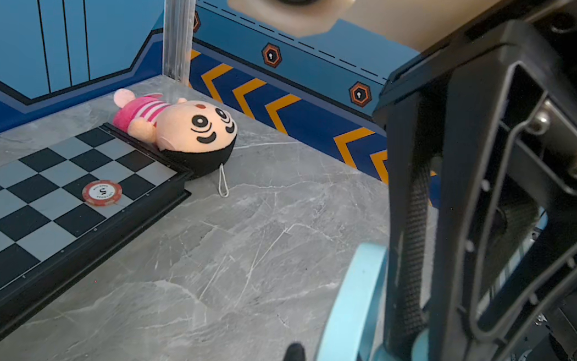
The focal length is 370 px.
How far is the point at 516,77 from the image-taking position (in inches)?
3.57

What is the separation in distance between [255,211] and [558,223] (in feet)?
1.497

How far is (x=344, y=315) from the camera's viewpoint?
86mm

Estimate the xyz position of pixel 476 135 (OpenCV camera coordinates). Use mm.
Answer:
(50, -11, 92)

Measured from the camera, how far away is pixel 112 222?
43.1 centimetres

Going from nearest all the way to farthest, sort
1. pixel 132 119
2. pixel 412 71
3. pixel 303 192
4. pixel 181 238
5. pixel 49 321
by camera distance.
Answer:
pixel 412 71 < pixel 49 321 < pixel 181 238 < pixel 132 119 < pixel 303 192

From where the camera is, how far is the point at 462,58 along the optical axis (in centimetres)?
10.7

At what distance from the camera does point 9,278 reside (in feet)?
1.181

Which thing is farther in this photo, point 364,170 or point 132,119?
point 364,170

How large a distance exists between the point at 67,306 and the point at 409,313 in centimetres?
38.2

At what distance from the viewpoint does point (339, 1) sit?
97 mm

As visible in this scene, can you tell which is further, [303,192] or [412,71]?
[303,192]

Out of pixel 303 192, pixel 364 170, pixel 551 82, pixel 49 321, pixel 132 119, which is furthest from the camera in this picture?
pixel 364 170

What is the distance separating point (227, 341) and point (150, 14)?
611mm

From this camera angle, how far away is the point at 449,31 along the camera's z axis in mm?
124

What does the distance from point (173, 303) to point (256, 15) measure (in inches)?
14.33

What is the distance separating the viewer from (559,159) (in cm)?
10.3

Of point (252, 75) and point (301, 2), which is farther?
point (252, 75)

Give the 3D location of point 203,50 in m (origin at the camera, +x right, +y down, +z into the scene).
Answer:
(-0.182, -0.266, 0.807)

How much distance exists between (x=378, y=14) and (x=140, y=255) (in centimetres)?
40.8

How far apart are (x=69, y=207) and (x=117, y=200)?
46 millimetres

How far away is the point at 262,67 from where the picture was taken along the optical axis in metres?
0.760

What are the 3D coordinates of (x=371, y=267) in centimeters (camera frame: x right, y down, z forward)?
(2.3, 2.2, 10.1)
